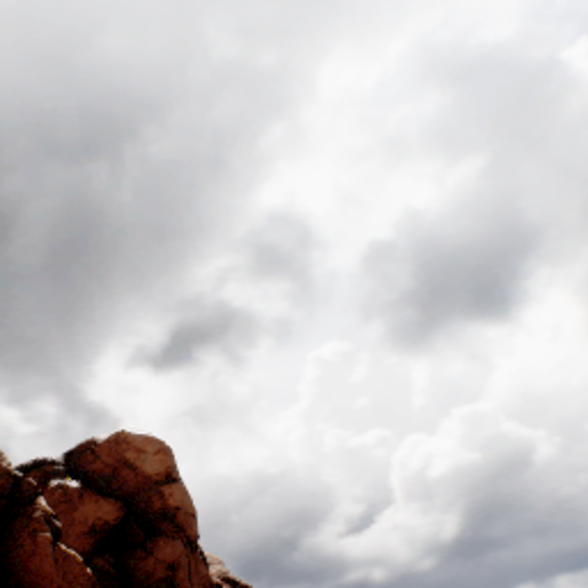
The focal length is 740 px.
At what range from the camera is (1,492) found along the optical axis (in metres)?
14.7

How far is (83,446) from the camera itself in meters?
25.3

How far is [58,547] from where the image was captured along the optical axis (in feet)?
49.3

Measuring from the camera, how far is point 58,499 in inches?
875

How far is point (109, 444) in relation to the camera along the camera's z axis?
983 inches
